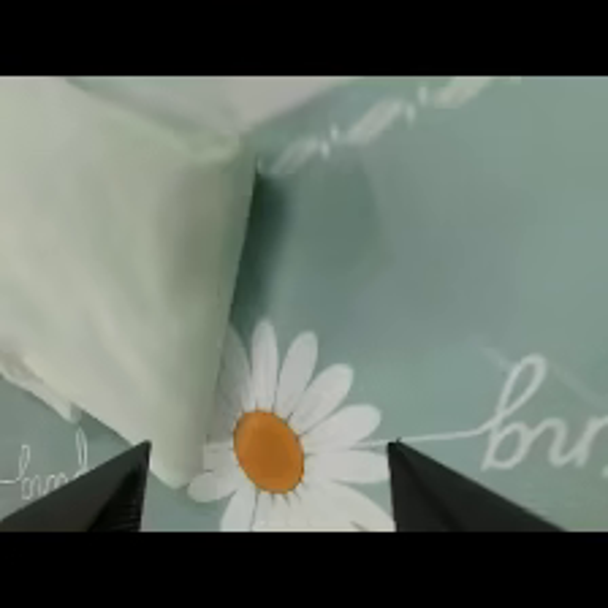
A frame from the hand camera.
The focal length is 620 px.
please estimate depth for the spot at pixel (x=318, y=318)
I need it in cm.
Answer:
About 25.3 cm
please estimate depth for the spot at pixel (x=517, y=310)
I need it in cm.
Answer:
About 20.6 cm
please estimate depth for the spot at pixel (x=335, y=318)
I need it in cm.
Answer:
About 24.8 cm
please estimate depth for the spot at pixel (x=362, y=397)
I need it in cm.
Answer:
About 24.6 cm
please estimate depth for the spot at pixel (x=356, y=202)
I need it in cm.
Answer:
About 23.5 cm
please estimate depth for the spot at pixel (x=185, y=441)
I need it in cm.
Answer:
About 29.0 cm
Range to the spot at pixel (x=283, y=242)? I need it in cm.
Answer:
About 25.7 cm
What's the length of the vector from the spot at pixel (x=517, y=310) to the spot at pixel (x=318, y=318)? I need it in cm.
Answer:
About 7.7 cm
